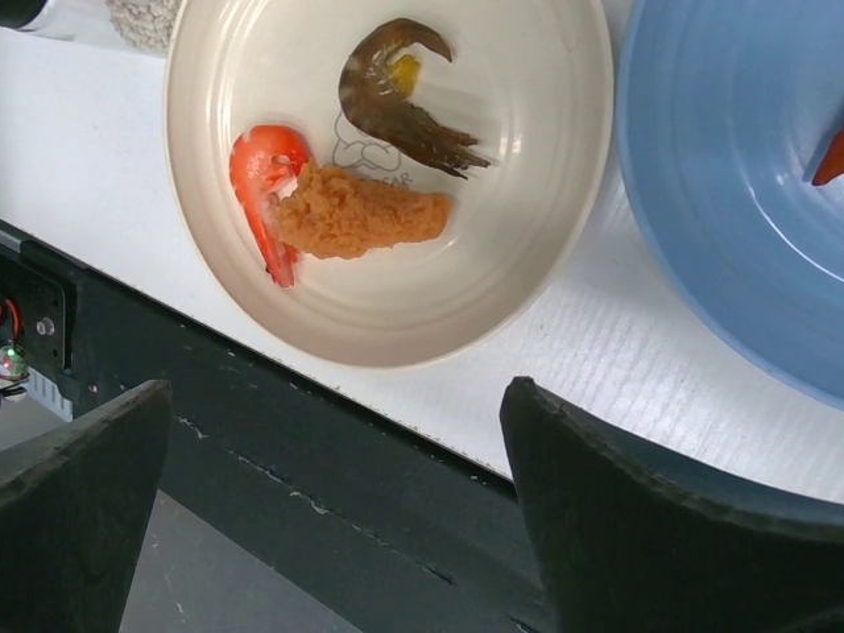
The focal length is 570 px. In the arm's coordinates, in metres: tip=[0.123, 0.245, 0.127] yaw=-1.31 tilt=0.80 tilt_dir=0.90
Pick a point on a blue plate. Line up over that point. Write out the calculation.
Blue plate: at (747, 71)
Spot straight below the gripper: (468, 309)
Error right in the picture ≈ 0.081 m
Error up in the picture ≈ 0.084 m
Picture right, in the arm's axes = (cos(yaw), sin(yaw)) = (cos(-1.31), sin(-1.31)) = (0.258, -0.966)
Picture up, in the arm's axes = (-sin(yaw), cos(yaw)) = (0.966, 0.258)
Move = error right × picture right + error up × picture up = 0.081 × (0.258, -0.966) + 0.084 × (0.966, 0.258) = (0.102, -0.057) m
Goal = tip + move = (0.123, 0.245) + (0.102, -0.057) = (0.225, 0.188) m
Distance to move = √(0.102² + (-0.057)²) = 0.117 m
Lined up before the move (within 0.02 m)? 0.117 ≥ 0.02, so no
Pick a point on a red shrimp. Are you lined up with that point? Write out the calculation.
Red shrimp: at (269, 157)
Spot straight below the gripper: (468, 309)
Error right in the picture ≈ -0.099 m
Error up in the picture ≈ 0.060 m
Picture right, in the arm's axes = (cos(yaw), sin(yaw)) = (cos(-1.31), sin(-1.31)) = (0.258, -0.966)
Picture up, in the arm's axes = (-sin(yaw), cos(yaw)) = (0.966, 0.258)
Move = error right × picture right + error up × picture up = -0.099 × (0.258, -0.966) + 0.060 × (0.966, 0.258) = (0.032, 0.111) m
Goal = tip + move = (0.123, 0.245) + (0.032, 0.111) = (0.155, 0.356) m
Distance to move = √(0.032² + 0.111²) = 0.116 m
Lined up (within 0.02 m)? 0.116 ≥ 0.02, so no
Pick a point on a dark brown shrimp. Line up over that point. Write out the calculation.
Dark brown shrimp: at (377, 111)
Spot straight below the gripper: (468, 309)
Error right in the picture ≈ -0.042 m
Error up in the picture ≈ 0.078 m
Picture right, in the arm's axes = (cos(yaw), sin(yaw)) = (cos(-1.31), sin(-1.31)) = (0.258, -0.966)
Picture up, in the arm's axes = (-sin(yaw), cos(yaw)) = (0.966, 0.258)
Move = error right × picture right + error up × picture up = -0.042 × (0.258, -0.966) + 0.078 × (0.966, 0.258) = (0.065, 0.061) m
Goal = tip + move = (0.123, 0.245) + (0.065, 0.061) = (0.188, 0.306) m
Distance to move = √(0.065² + 0.061²) = 0.089 m
Lined up before the move (within 0.02 m)? 0.089 ≥ 0.02, so no
